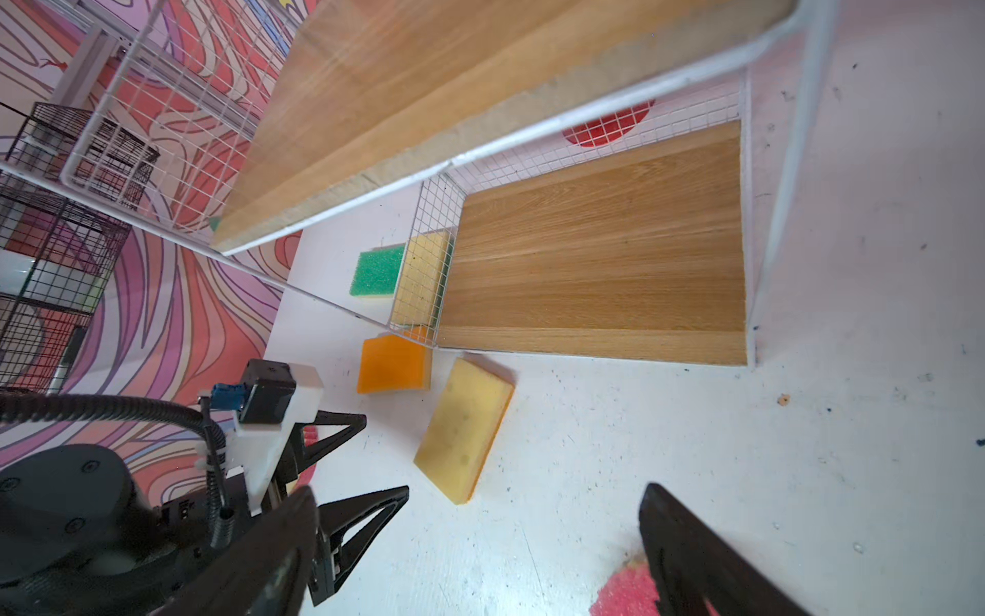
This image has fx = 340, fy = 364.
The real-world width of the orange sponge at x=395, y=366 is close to 7 centimeters.
